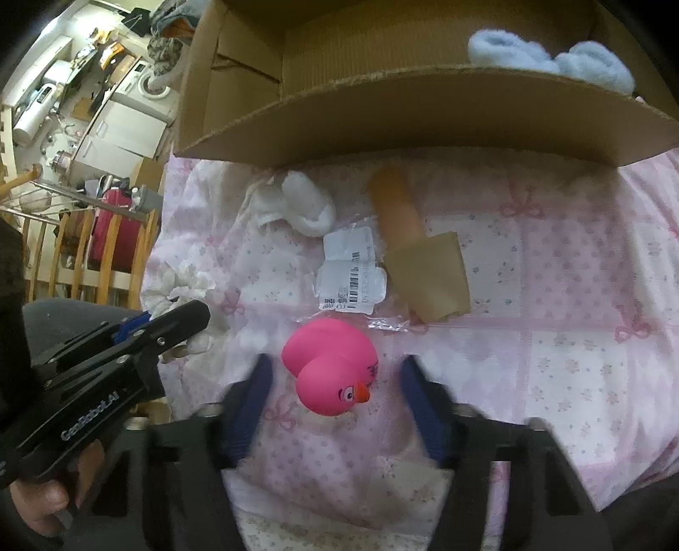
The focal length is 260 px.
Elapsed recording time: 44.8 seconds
**Question:** the point at (185,166) further than 620 millimeters from cam
**Answer:** no

**Question:** I want to know how far the pink rubber duck near (331,368) is from the camera. (Unit: millimetres) Just the number.
**Answer:** 106

**Question:** Tell me how far it is between the point at (185,166) and the pink rubber duck near (331,368). (Unit: millimetres) Just the number.
**Answer:** 352

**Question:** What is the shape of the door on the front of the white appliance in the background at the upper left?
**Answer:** Round

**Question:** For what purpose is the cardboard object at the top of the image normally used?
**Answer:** Storing or transporting items

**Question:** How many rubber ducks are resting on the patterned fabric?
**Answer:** There is one rubber duck on the patterned fabric.

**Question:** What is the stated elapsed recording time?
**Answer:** 44.8 seconds

